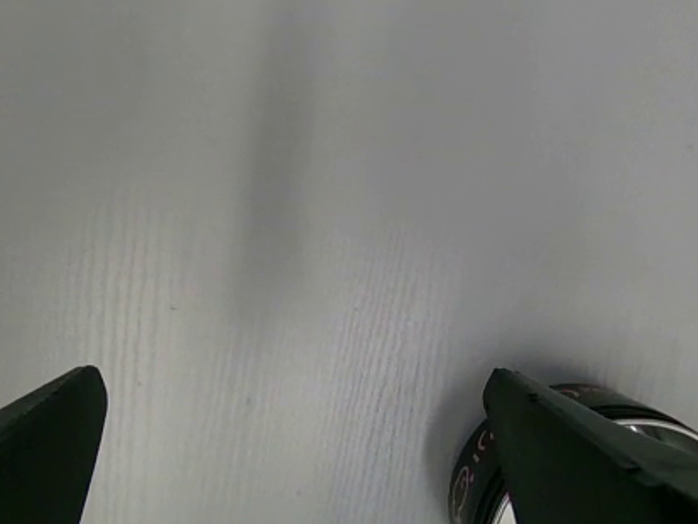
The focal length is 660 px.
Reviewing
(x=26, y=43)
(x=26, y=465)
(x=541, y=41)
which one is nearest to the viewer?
(x=26, y=465)

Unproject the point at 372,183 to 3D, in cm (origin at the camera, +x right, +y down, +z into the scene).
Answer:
(1.0, -3.6, 30.9)

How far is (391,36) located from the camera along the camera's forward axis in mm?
305

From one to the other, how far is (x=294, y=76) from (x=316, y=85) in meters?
0.01

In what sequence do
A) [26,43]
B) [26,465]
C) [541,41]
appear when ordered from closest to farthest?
[26,465]
[26,43]
[541,41]

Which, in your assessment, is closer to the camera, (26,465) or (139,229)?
(26,465)

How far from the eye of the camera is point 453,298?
0.32 meters

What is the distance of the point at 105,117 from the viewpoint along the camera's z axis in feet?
0.95

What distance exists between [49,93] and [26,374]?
5.03 inches

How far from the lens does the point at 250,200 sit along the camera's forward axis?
0.990 ft

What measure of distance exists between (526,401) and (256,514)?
0.730ft

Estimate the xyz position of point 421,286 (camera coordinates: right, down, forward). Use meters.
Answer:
(0.034, 0.012, 0.316)

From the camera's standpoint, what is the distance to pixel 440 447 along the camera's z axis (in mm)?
323

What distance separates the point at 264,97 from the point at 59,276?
0.405 feet

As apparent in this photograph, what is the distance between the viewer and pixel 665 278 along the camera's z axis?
33.2 cm

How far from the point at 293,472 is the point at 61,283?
0.14 m

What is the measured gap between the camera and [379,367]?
316 millimetres

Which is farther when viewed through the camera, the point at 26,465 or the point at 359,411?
the point at 359,411

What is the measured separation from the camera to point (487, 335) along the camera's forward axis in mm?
322

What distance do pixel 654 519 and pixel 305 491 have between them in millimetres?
254

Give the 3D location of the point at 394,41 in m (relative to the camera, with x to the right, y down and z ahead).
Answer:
(0.020, -0.099, 0.305)

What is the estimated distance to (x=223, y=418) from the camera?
308mm
